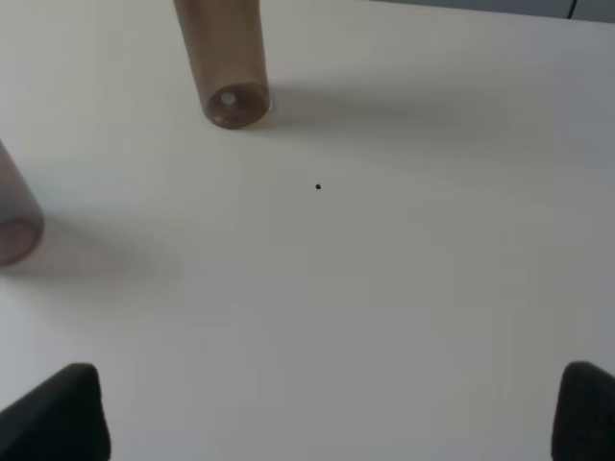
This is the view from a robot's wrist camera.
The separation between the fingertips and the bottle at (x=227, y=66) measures 14.9 in.
